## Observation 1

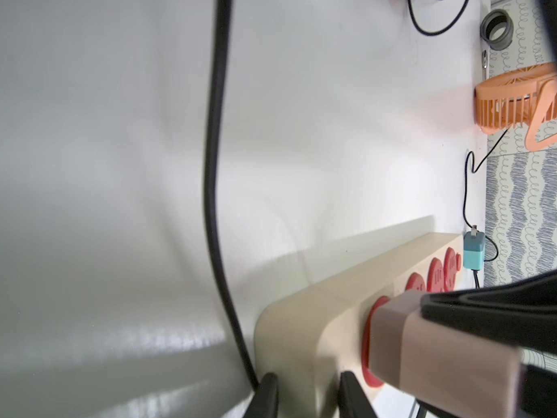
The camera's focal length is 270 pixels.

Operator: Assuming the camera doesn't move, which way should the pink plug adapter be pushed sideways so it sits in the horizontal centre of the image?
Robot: Left.
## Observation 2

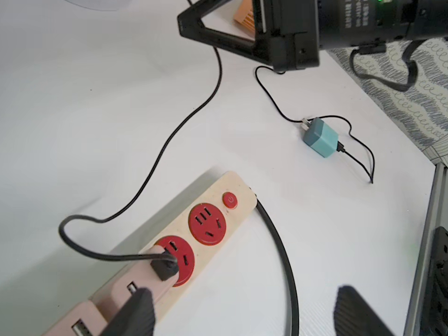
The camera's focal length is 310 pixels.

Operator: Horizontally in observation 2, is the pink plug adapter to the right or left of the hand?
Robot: Left.
